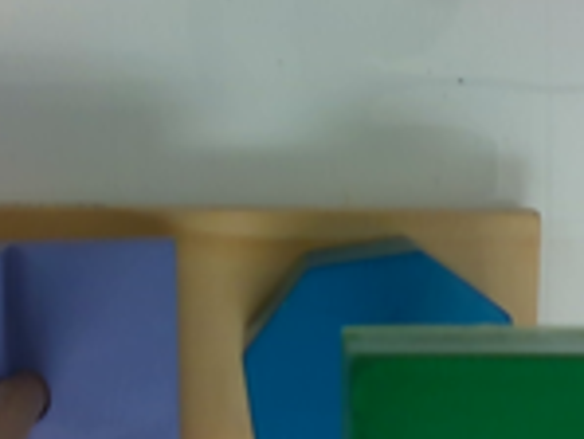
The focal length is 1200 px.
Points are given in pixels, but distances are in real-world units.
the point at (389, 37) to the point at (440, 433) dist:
24.3 cm
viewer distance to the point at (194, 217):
32.8 cm
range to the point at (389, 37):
34.1 cm
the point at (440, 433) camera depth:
10.9 cm
